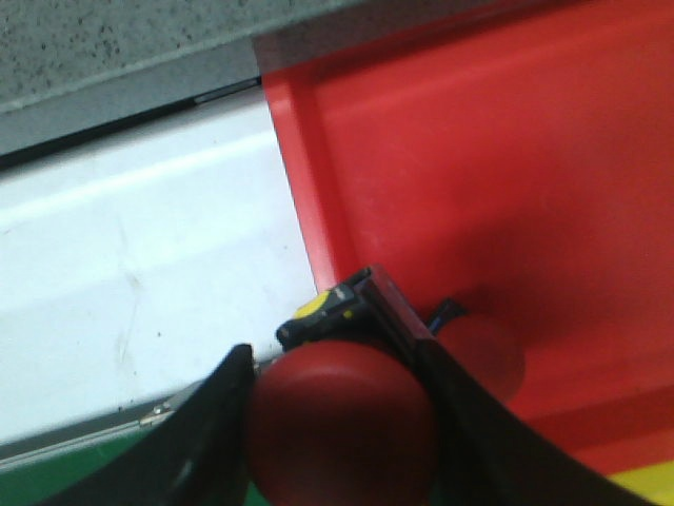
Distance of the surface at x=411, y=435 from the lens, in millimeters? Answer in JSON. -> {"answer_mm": 86}
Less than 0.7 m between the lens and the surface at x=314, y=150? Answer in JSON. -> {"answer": true}
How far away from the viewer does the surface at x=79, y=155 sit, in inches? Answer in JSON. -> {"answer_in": 12.4}
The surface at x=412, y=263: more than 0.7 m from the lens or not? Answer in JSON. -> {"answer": false}
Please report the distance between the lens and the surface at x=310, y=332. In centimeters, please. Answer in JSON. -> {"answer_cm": 11.8}
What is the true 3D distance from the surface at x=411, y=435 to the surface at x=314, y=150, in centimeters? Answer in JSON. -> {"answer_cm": 21.0}
